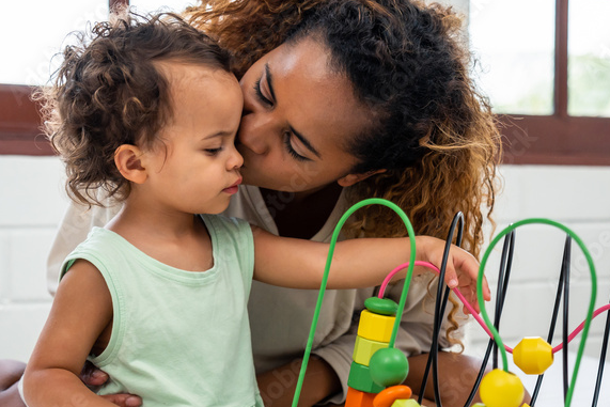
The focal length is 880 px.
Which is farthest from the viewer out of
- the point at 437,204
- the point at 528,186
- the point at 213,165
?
the point at 528,186

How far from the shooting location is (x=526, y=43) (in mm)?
2146

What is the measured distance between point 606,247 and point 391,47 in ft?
4.27

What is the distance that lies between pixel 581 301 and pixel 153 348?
5.16ft

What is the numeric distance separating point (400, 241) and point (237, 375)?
239mm

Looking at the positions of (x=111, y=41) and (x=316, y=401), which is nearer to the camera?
(x=111, y=41)

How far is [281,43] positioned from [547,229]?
1.15m

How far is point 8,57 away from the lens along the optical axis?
1758 millimetres

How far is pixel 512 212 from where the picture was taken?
6.58 ft

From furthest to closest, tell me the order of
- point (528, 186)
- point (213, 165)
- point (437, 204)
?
1. point (528, 186)
2. point (437, 204)
3. point (213, 165)

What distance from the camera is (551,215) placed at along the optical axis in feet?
6.73

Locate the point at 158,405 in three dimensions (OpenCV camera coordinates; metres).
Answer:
(-0.15, 0.21, 0.93)

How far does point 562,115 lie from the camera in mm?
2182

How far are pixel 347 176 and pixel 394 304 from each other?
0.28m

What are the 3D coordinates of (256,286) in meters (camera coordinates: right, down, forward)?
(-0.07, 0.11, 1.20)

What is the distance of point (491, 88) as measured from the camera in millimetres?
2135

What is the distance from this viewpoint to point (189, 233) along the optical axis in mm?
1020

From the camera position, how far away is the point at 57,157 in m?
1.69

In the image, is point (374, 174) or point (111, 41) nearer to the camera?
point (111, 41)

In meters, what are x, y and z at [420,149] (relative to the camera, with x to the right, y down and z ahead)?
(0.15, -0.07, 1.12)

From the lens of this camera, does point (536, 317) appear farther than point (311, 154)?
Yes

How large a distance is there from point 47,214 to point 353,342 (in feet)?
2.44

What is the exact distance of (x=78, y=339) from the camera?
900mm
